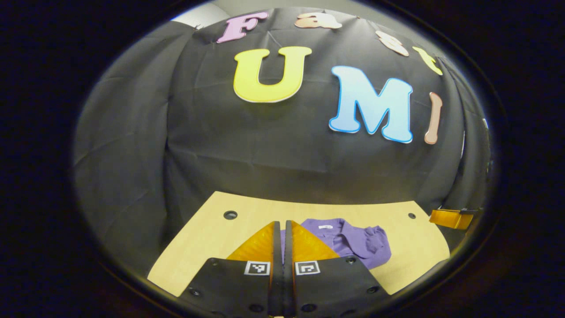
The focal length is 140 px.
So how far is the purple collared garment at (x=353, y=242) from the light wooden table at (x=207, y=240) in cm? About 47.8 cm.
The purple collared garment at (x=353, y=242) further away than the spot at (x=353, y=204)? Answer yes or no. No.
What's the distance to the spot at (x=369, y=157) from the camera position in cm? About 52.2 cm.
